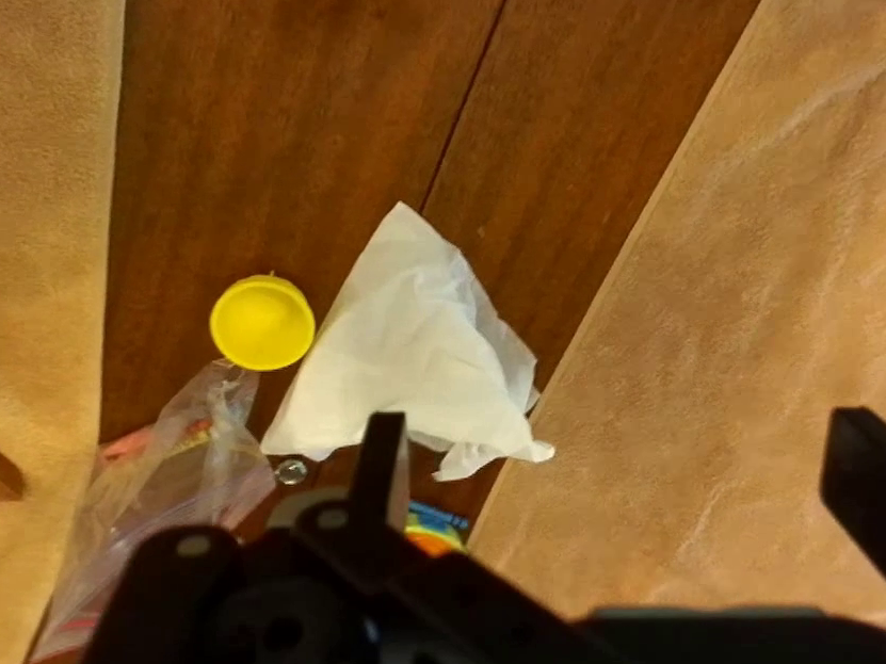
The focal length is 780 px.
**In terms of the image's left and right, which way does the yellow bowl at (262, 323) go to reach the white cloth at (416, 351)?**
right

**Would the yellow bowl at (262, 323) turn out narrow enough for fingers spreading to 3 cm? (Y/N)**
N.

